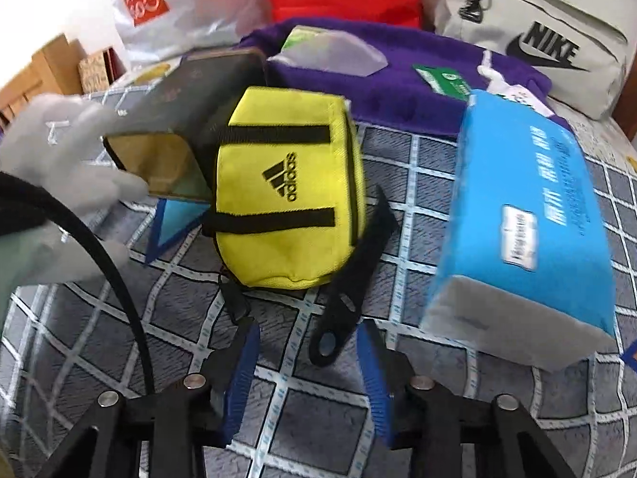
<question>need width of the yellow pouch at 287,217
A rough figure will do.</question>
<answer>The yellow pouch at 287,217 is roughly 8 cm across.</answer>
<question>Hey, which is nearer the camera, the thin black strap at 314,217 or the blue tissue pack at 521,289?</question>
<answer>From the camera's viewpoint, the closer of the thin black strap at 314,217 and the blue tissue pack at 521,289 is the blue tissue pack.</answer>
